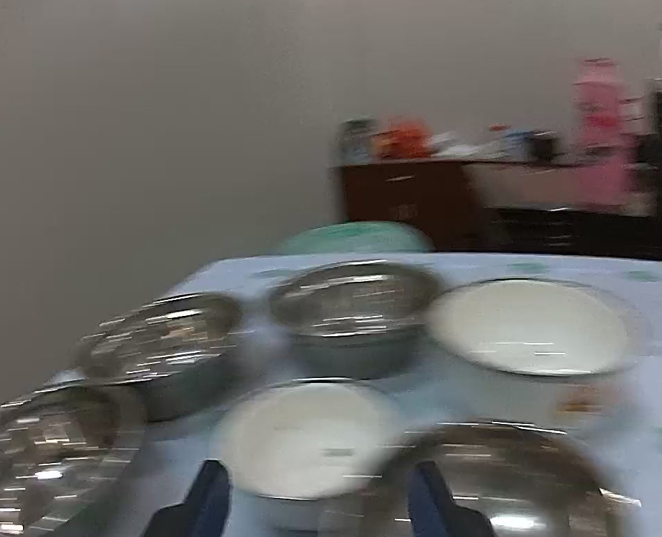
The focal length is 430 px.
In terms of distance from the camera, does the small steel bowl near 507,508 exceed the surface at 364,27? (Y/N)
N
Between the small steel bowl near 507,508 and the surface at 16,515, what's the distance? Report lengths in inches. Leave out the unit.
13.7
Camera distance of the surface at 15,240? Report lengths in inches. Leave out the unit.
24.4
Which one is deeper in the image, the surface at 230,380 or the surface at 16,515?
surface at 230,380
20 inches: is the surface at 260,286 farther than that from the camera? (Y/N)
Y
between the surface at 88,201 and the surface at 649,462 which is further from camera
surface at 88,201
